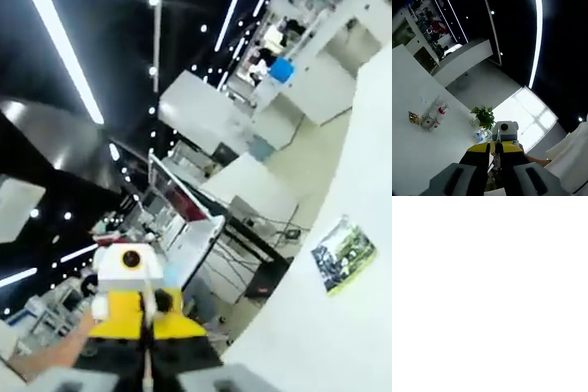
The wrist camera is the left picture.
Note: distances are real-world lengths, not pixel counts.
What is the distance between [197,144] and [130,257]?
478.2 centimetres

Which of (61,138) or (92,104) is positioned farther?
(92,104)

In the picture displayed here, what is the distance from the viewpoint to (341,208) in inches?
17.38

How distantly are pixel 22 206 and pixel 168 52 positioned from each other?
359.9 centimetres

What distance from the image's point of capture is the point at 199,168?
514.2 centimetres

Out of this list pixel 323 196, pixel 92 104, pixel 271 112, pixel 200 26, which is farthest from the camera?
pixel 200 26

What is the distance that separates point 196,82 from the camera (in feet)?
14.531

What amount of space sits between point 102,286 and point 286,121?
12.490 ft

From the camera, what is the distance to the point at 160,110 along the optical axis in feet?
15.265

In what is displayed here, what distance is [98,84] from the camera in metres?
2.705

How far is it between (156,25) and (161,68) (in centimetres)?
120.7

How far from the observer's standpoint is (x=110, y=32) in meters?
2.126

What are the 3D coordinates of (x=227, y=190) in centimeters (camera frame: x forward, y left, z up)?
(195.5, -27.8, 5.3)

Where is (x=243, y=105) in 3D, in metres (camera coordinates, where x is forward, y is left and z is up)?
(3.699, -0.897, 1.588)

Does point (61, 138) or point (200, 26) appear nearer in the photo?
point (61, 138)

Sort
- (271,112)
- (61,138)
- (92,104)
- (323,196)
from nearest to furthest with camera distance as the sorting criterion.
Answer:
(61,138) < (323,196) < (92,104) < (271,112)

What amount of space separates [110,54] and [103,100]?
81.9cm

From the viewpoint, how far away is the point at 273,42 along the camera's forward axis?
4360 millimetres

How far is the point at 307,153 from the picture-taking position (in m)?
2.611

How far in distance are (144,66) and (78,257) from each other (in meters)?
4.832

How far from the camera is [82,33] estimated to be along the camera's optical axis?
1.777 m

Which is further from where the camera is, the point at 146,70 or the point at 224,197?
the point at 146,70

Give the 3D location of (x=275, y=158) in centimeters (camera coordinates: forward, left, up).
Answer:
(370.7, -140.6, 66.4)
